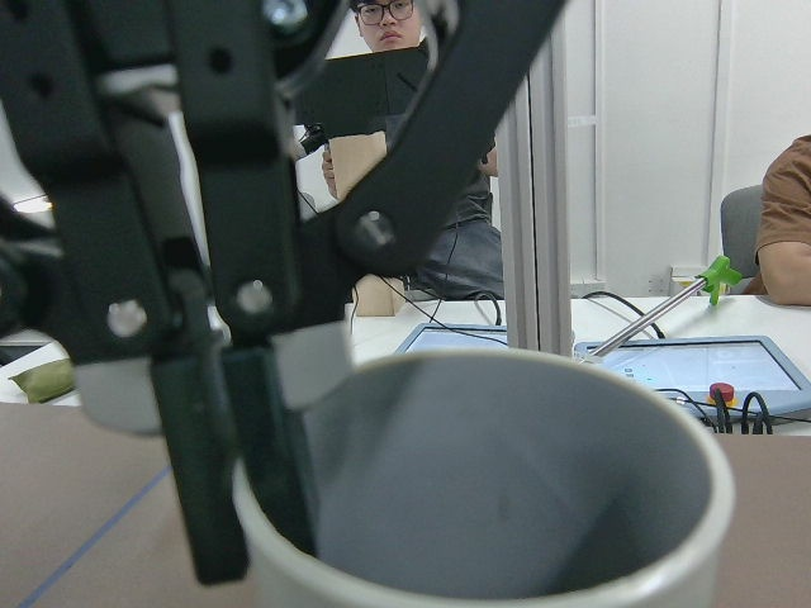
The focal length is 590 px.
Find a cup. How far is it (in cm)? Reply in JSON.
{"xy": [488, 478], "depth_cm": 14.7}
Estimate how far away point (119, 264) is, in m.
0.090
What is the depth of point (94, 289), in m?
0.091
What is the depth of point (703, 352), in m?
0.908
